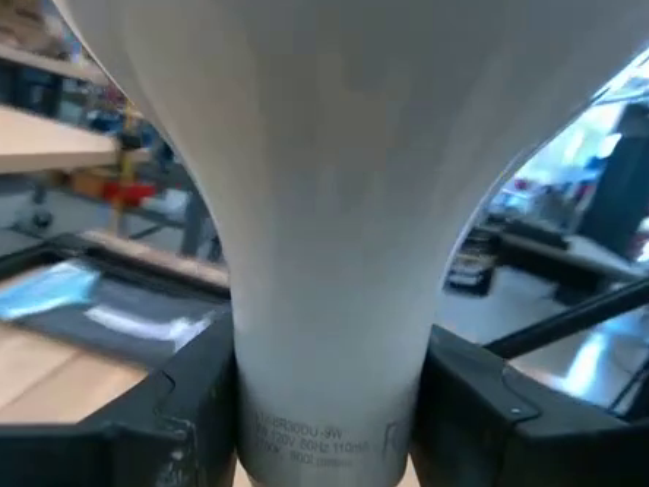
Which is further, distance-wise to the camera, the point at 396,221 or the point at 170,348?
the point at 170,348

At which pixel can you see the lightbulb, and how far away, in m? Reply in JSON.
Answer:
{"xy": [323, 321], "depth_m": 0.069}

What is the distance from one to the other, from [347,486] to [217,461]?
2.2 cm

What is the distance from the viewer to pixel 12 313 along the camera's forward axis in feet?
1.371

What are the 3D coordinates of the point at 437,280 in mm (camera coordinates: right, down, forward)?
(17, 6, 74)

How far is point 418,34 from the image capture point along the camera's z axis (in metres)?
0.050

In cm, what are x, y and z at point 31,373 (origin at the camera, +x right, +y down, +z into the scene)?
(-23.6, 10.5, 35.5)

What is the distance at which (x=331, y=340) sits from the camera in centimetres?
7.0

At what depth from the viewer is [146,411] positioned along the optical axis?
2.29 inches

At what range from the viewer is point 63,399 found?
0.340 meters

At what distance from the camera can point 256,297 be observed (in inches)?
2.80

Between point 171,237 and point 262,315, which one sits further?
point 171,237

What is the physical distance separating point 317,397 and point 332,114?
0.043 meters

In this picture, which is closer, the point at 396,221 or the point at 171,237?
the point at 396,221

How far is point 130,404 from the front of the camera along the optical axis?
6.0 centimetres

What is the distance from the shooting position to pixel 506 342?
1.802 ft

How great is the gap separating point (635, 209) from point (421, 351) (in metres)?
3.022

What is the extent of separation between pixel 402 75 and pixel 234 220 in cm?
3.0
